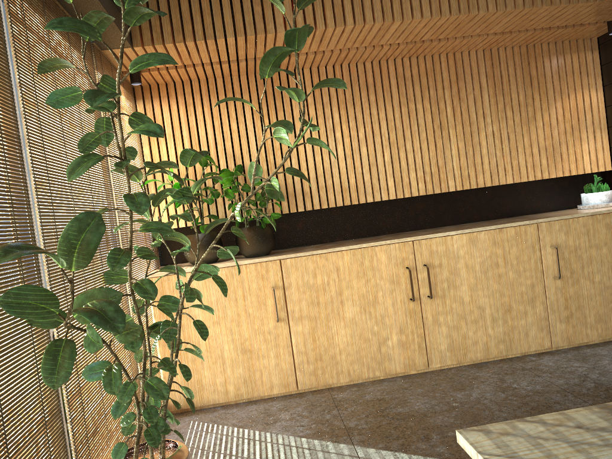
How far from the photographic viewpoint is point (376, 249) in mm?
4856

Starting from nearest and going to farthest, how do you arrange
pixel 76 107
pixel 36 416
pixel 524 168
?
pixel 36 416 < pixel 76 107 < pixel 524 168

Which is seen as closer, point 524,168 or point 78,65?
point 78,65

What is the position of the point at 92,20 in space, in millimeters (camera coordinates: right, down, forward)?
(-1021, -1001, 2541)

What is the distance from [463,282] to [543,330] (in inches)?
36.2

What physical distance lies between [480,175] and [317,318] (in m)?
2.34

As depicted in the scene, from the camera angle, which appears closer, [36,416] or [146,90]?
[36,416]

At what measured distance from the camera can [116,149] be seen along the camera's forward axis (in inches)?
164

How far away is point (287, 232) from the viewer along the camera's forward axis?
5.57m

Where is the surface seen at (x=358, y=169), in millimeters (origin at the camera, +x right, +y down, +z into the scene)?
(536, -616, 5435)

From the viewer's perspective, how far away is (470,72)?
553cm

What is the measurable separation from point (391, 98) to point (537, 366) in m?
3.01

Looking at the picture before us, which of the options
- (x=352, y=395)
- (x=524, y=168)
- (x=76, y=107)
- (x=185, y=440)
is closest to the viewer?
(x=76, y=107)

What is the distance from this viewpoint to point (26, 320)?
86.6 inches

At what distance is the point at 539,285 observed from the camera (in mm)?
5025

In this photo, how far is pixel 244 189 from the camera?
4.85 meters

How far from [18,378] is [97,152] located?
6.32ft

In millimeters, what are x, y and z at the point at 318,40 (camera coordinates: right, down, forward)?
(109, -1608, 4505)

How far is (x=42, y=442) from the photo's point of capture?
7.19 ft

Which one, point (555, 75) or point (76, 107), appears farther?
point (555, 75)

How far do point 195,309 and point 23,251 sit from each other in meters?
3.01

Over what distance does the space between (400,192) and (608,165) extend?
2313mm

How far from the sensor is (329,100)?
539 centimetres
